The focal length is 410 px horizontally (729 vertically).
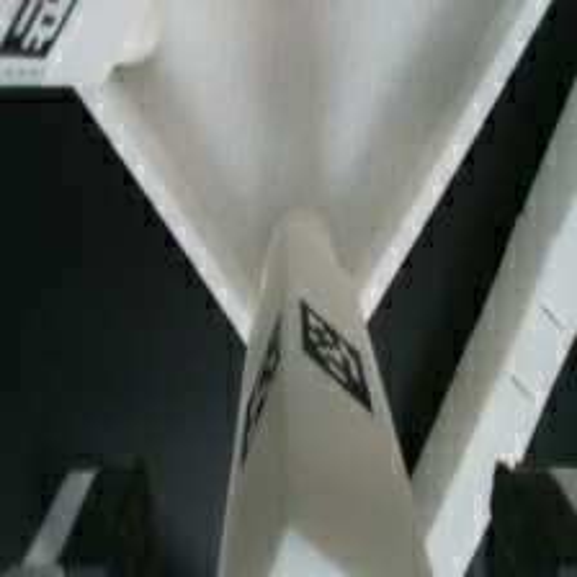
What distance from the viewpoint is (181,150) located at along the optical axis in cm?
18.8

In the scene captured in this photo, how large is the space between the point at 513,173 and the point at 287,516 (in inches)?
6.73

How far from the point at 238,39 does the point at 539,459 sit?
0.188 m

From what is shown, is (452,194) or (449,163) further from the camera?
(452,194)

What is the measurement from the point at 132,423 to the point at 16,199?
8.3 centimetres

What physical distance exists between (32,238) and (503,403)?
0.222 meters

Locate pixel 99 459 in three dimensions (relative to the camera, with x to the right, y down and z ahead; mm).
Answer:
(-103, 53, 218)

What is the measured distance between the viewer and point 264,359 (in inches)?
4.35

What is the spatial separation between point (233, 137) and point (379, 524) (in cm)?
13.8

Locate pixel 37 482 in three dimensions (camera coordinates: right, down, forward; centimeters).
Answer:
(-13.8, 6.1, 22.1)

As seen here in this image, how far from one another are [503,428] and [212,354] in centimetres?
13.5

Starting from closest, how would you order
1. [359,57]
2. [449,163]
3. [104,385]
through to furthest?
[449,163], [359,57], [104,385]

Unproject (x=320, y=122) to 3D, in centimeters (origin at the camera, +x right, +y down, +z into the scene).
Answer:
(1.3, -4.1, 18.4)

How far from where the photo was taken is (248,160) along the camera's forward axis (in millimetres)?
188

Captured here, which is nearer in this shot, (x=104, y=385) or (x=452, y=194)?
(x=452, y=194)

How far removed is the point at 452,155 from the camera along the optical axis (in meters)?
0.156

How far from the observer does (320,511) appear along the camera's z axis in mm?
62

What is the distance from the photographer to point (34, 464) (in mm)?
219

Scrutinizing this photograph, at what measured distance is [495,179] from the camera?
18.7 centimetres

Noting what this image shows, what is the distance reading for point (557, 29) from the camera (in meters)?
0.176

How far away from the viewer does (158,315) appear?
20.4cm

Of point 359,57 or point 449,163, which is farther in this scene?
point 359,57

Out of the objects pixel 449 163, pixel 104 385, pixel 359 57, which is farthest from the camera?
pixel 104 385
